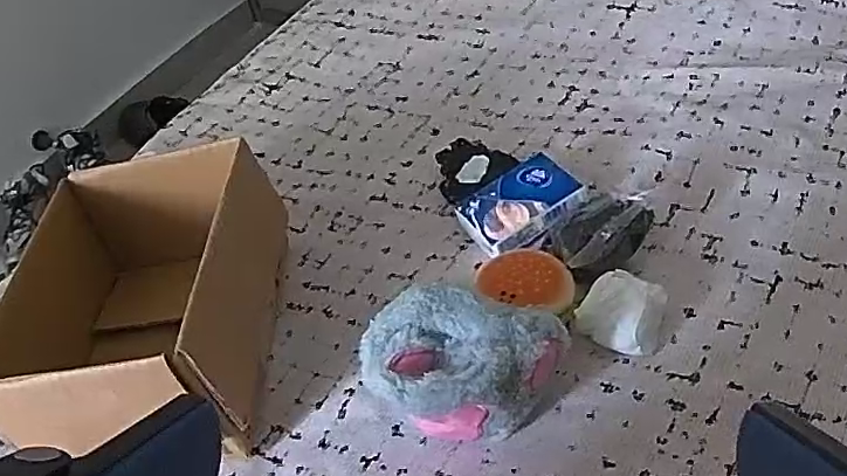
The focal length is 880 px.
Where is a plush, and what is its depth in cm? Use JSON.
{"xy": [459, 363], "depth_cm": 41.8}
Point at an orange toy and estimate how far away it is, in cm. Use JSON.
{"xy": [523, 277], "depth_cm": 49.4}
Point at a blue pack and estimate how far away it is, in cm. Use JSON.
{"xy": [523, 204], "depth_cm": 55.2}
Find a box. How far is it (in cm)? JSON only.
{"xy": [140, 294], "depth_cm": 60.8}
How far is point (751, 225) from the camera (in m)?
0.52
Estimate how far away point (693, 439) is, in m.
0.42
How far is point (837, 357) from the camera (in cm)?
43.7
